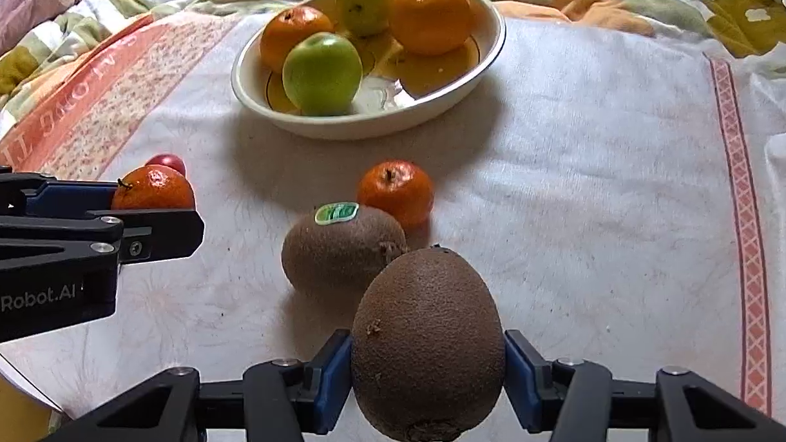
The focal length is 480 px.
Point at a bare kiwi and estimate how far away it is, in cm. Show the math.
Location: (428, 352)
Edge pixels: (352, 347), (504, 341)
Size in the image = √((504 − 352)² + (347 − 341)²) = 152 px
Real size ≈ 4.0 cm
Depth = focal length × real size / size in the image = 480 × 4.0 / 152 = 12.6 cm
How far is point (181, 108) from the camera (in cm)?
36.1
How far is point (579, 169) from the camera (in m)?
0.268
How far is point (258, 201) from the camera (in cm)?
28.3
